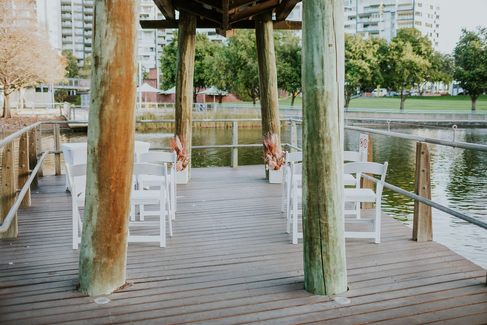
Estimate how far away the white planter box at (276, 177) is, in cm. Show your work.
Edge pixels: (268, 176), (282, 176)
Real size ~ 23.1 cm
Apparent size = 282 - 268 = 14 px
Focal length ~ 460 px
Distance = focal length * real size / apparent size = 460 * 23.1 / 14 = 759.0 cm
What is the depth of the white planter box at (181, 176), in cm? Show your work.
Edge pixels: (186, 168), (185, 184)
Real size ~ 25.9 cm
Apparent size = sqrt((186 - 185)**2 + (184 - 168)**2) = 16 px
Distance = focal length * real size / apparent size = 460 * 25.9 / 16 = 744.6 cm
